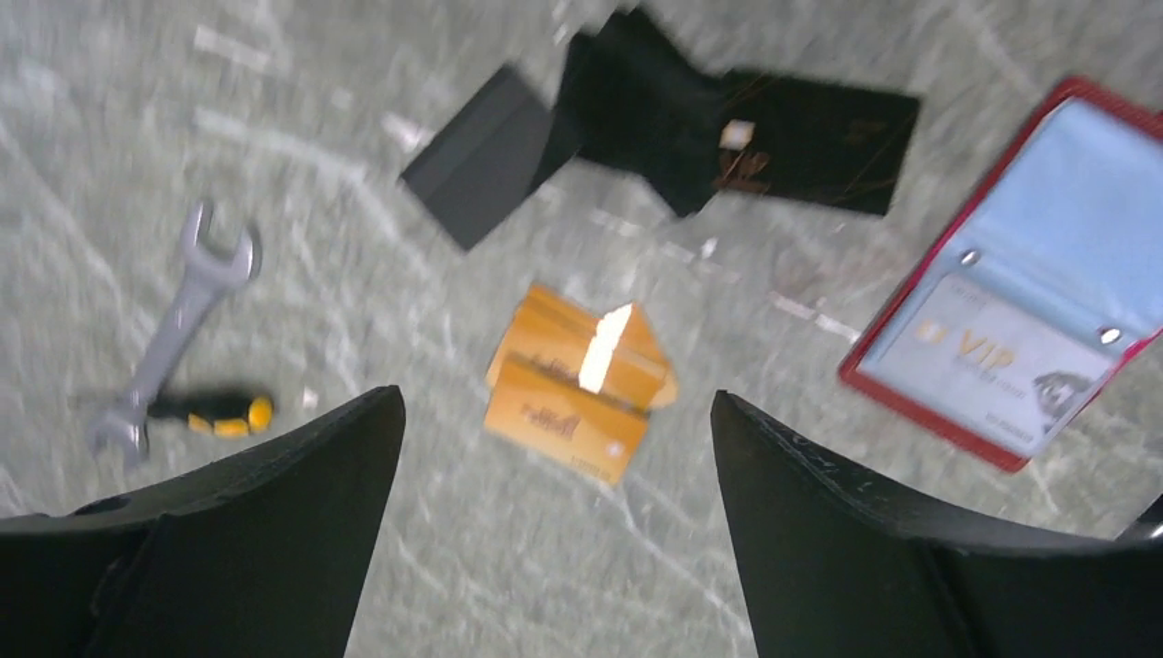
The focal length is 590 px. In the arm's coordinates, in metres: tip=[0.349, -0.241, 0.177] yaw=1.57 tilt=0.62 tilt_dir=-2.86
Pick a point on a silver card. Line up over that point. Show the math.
Silver card: pixel (979, 359)
Spot straight below the gripper: (633, 275)
Offset right in the picture ≈ 0.166 m
Offset up in the picture ≈ -0.031 m
Picture right, in the arm's axes = (cos(yaw), sin(yaw)) = (cos(1.57), sin(1.57)) = (0.001, 1.000)
Picture up, in the arm's axes = (-sin(yaw), cos(yaw)) = (-1.000, 0.001)
Move = offset right · picture right + offset up · picture up = 0.166 · (0.001, 1.000) + (-0.031) · (-1.000, 0.001) = (0.031, 0.166) m
Target = tip + move = (0.349, -0.241) + (0.031, 0.166) = (0.380, -0.075) m
Distance to move = √(0.031² + 0.166²) = 0.169 m
Already lined up (within 0.02 m)? 0.169 ≥ 0.02, so no
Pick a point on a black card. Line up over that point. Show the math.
Black card: pixel (813, 140)
Spot straight below the gripper: (633, 275)
Offset right in the picture ≈ 0.080 m
Offset up in the picture ≈ 0.067 m
Picture right, in the arm's axes = (cos(yaw), sin(yaw)) = (cos(1.57), sin(1.57)) = (0.001, 1.000)
Picture up, in the arm's axes = (-sin(yaw), cos(yaw)) = (-1.000, 0.001)
Move = offset right · picture right + offset up · picture up = 0.080 · (0.001, 1.000) + 0.067 · (-1.000, 0.001) = (-0.067, 0.080) m
Target = tip + move = (0.349, -0.241) + (-0.067, 0.080) = (0.282, -0.161) m
Distance to move = √((-0.067)² + 0.080²) = 0.104 m
Already lined up (within 0.02 m)? 0.104 ≥ 0.02, so no
